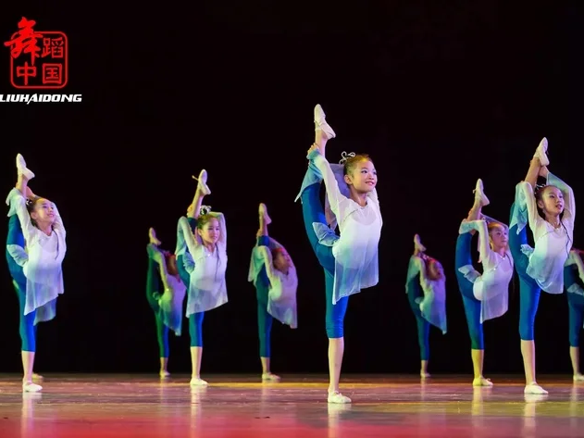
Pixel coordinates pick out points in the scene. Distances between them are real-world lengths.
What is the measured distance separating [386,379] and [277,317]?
1.52 metres

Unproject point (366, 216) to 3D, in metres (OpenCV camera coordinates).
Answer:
(0.42, -0.02, 11.09)

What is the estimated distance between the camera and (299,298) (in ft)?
68.4

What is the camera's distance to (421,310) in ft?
62.6

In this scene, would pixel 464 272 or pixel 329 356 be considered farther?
pixel 464 272

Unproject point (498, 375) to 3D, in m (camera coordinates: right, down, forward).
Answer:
(2.02, 1.53, 19.19)

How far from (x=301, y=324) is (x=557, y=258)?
26.0 feet

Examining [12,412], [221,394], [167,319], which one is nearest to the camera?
[12,412]

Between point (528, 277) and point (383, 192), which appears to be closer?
point (528, 277)

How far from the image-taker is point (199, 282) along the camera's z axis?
15.9 metres

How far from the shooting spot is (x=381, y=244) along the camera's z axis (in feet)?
68.1

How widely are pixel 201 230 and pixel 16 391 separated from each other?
8.88 ft

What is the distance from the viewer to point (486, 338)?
2043cm

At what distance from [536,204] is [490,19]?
7.55m

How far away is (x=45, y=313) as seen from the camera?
17316 millimetres

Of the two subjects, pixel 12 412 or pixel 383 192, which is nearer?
pixel 12 412

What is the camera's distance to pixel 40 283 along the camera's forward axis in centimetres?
1437

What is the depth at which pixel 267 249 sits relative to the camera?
18.4 m

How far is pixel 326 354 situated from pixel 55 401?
362 inches

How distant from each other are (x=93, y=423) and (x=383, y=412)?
176 cm

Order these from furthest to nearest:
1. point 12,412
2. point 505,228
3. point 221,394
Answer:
point 505,228, point 221,394, point 12,412

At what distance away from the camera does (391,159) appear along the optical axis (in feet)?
67.2

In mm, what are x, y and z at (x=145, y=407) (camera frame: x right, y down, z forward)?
(-789, 1019, 10578)
